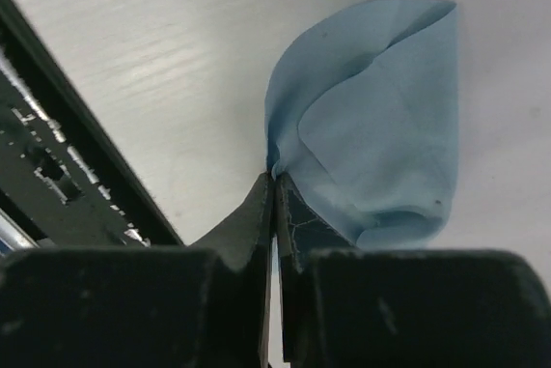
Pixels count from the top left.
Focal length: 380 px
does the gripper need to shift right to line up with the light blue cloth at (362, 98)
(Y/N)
Y
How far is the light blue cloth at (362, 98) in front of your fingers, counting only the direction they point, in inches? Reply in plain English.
For the fingertips to be even with the light blue cloth at (362, 98), the arm must advance 0.4 inches.
